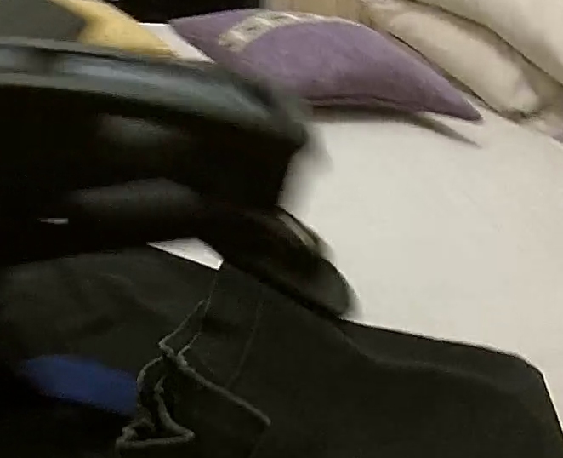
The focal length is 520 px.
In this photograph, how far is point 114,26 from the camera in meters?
0.744

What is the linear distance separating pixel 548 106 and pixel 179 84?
1.413m

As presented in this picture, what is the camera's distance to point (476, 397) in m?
0.236

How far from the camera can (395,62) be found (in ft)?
2.640

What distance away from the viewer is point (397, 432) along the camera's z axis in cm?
21.8

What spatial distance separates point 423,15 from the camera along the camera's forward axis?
1557mm

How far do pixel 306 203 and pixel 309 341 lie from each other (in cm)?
25.4

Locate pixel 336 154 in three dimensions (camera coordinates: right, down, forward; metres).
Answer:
(0.069, -0.092, 0.643)

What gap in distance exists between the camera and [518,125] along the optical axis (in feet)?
4.142

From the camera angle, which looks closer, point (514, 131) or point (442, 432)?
point (442, 432)

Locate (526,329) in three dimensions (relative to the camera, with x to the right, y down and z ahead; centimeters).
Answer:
(20.8, 6.9, 40.2)

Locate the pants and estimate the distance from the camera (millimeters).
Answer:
(375, 449), 210 millimeters

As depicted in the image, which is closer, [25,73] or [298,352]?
[25,73]

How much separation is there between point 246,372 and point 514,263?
37.2 centimetres

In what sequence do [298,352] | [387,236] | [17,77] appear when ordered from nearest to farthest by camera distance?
1. [17,77]
2. [298,352]
3. [387,236]

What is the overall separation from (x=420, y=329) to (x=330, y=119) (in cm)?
47.5

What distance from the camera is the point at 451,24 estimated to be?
146.2 centimetres

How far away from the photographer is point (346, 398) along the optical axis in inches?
9.07
